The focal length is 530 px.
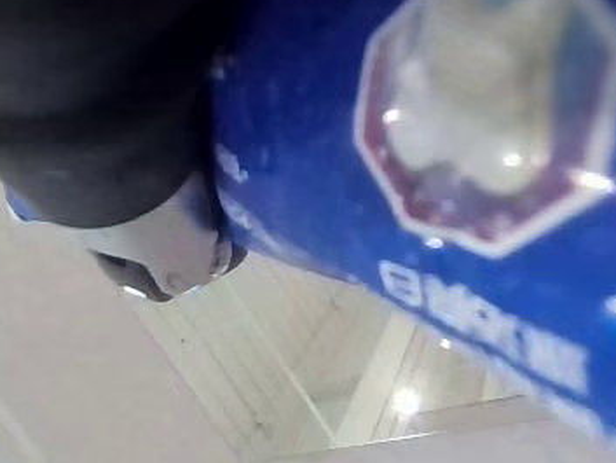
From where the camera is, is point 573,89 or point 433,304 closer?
point 573,89

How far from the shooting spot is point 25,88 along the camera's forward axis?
61mm

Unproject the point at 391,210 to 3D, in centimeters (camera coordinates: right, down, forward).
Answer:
(1.0, -0.3, 6.6)

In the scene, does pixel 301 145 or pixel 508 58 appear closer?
pixel 508 58

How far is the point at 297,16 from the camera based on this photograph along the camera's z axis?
0.068 metres

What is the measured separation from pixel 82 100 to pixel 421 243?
0.153 ft

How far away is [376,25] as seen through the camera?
2.29 inches

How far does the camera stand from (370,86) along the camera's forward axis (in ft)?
0.198

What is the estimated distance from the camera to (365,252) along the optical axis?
7.3 centimetres

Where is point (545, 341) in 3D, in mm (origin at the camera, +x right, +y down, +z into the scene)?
(24, 11, 58)

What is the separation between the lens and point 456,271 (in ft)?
0.206

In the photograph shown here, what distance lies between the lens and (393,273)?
0.232ft

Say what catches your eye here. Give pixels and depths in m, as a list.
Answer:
- tube (561, 152): 0.048 m

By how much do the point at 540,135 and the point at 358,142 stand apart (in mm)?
22

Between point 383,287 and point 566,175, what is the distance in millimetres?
32

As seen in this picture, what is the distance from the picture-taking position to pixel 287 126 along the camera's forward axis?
0.073 metres

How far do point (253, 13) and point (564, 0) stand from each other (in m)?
0.042

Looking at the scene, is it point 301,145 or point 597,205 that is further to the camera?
point 301,145
